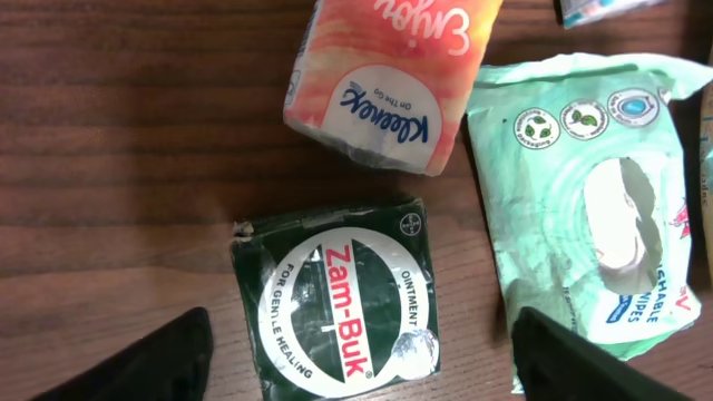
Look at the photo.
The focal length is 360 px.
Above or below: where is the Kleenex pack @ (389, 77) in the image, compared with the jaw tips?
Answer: The Kleenex pack @ (389, 77) appears above the jaw tips in the image.
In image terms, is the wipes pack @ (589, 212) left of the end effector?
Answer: No.
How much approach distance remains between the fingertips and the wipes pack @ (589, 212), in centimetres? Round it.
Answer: The wipes pack @ (589, 212): 3 centimetres.
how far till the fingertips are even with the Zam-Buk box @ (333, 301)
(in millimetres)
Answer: 17 millimetres more.
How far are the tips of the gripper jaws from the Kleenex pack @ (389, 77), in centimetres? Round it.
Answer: Around 7 centimetres to the Kleenex pack @ (389, 77).
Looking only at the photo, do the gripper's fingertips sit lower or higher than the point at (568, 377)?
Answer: The gripper's fingertips are higher in the photo.
